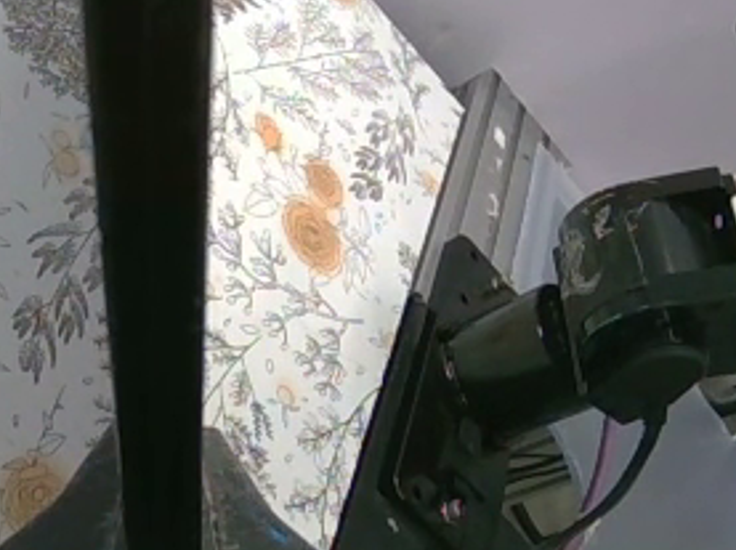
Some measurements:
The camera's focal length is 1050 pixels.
Of the surface at [248, 434] and the surface at [282, 174], the more remote from the camera is the surface at [282, 174].
Seen from the camera, the surface at [434, 360] lies at a depth of 0.520 metres.
In this image, the depth of the surface at [543, 96] is roughly 0.770 metres.
By my estimate, the surface at [657, 46] is 0.733 metres from the camera.
From the viewpoint of this photo, the surface at [423, 248] is 0.582 metres away.
The range from the camera to the surface at [492, 3] is 0.729 metres.
Measured in 3D, the distance from the surface at [248, 434] to the surface at [492, 3] is 0.425 metres.
